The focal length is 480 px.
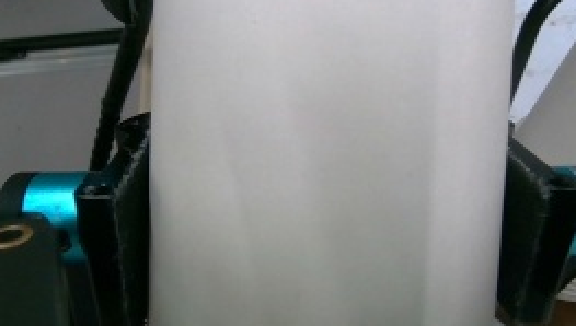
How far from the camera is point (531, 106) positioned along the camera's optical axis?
0.308 meters

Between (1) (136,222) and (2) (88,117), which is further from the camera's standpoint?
(2) (88,117)

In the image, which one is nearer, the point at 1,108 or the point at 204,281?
the point at 204,281

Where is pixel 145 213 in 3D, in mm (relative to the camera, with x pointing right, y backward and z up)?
(-26, -86, -9)

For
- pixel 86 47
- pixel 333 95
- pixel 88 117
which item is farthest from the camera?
pixel 86 47

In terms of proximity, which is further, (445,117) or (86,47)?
(86,47)

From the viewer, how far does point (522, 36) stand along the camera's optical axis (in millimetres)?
179

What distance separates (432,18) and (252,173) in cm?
3.4

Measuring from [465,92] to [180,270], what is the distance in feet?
0.172

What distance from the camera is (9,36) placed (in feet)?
4.979

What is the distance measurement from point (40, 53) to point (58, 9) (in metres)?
0.258

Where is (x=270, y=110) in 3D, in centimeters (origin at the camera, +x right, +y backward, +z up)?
(-0.3, -6.9, 0.8)

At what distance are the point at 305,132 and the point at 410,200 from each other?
0.060ft

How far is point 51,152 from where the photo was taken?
115.9 cm

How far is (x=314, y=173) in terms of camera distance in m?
0.069

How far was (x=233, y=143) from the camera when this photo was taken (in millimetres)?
70

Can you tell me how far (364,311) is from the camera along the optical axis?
0.071 meters

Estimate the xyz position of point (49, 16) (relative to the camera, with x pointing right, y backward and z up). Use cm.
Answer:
(-80.9, -158.2, 49.8)

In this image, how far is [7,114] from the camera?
1.258 m

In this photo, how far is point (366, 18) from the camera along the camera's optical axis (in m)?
0.066

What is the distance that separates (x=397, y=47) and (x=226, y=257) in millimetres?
40

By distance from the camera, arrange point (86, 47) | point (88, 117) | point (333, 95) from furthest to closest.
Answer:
point (86, 47)
point (88, 117)
point (333, 95)
